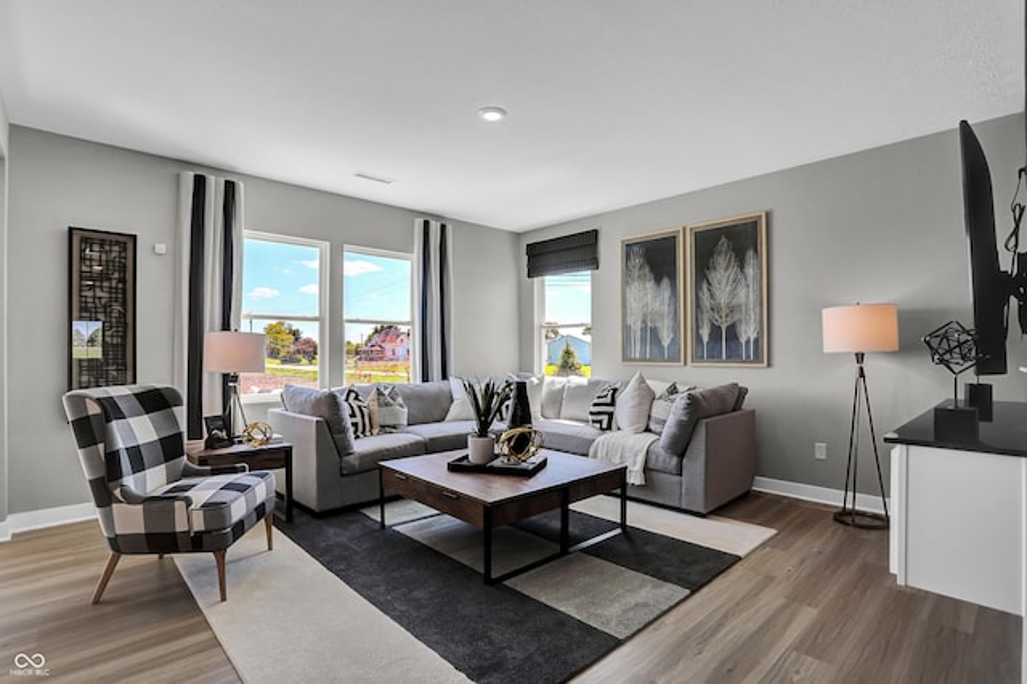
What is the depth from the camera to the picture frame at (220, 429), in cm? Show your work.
Opposite edges: (218, 414), (218, 448)
Real size parallel to the image plane ≈ 22.2 cm
Size in the image = 448 − 414 = 34 px
Focal length ≈ 530 px
Depth = focal length × real size / size in the image = 530 × 22.2 / 34 = 346.1 cm
